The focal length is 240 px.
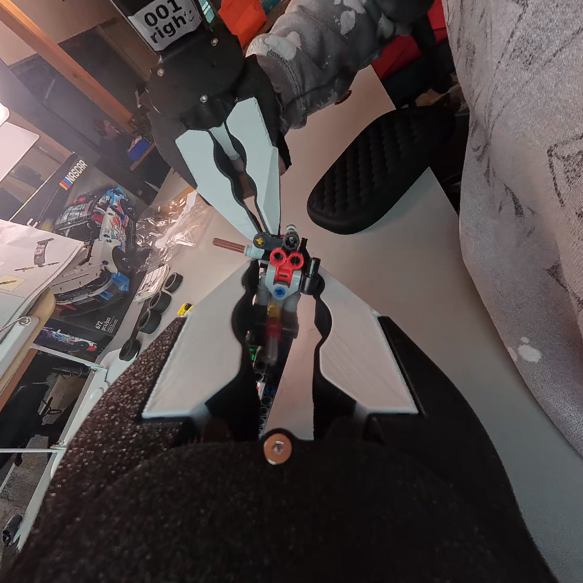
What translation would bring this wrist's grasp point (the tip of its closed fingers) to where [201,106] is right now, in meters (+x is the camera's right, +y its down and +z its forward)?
(-0.062, -0.114, 0.018)

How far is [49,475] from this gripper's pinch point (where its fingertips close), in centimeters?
63.7

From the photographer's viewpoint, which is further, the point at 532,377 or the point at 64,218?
the point at 64,218

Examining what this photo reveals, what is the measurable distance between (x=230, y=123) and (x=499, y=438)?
0.258 meters

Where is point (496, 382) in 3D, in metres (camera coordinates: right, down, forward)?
(0.129, 0.057, 0.153)

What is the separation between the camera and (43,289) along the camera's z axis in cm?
40.1

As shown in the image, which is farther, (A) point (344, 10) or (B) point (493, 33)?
(A) point (344, 10)

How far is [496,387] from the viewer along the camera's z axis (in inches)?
5.99

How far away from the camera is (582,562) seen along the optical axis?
109mm

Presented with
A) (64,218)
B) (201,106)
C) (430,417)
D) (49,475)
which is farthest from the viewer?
(64,218)

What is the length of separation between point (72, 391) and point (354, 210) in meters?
2.962

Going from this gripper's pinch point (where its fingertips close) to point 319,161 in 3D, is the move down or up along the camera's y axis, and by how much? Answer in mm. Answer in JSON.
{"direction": "up", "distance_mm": 202}

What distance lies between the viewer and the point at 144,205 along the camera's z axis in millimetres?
712

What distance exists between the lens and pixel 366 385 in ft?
0.228

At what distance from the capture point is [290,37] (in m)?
0.223

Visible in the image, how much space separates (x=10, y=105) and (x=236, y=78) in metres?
0.704

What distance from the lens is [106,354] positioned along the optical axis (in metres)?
0.556

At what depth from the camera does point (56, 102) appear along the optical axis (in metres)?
3.364

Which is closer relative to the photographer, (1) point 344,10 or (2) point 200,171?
(2) point 200,171

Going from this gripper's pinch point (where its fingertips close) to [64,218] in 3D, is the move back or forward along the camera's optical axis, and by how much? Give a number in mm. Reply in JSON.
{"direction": "forward", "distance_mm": 399}

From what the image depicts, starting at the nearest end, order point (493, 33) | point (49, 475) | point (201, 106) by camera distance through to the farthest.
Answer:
point (493, 33) < point (201, 106) < point (49, 475)

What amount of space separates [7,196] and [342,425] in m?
0.818

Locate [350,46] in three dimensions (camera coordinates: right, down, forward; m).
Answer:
(0.060, -0.247, 0.247)

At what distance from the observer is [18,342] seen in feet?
1.175

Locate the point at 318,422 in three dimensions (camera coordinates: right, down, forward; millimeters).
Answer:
(22, 110, 205)

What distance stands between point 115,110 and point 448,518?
186.45 inches

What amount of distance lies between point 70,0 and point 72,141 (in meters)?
6.275
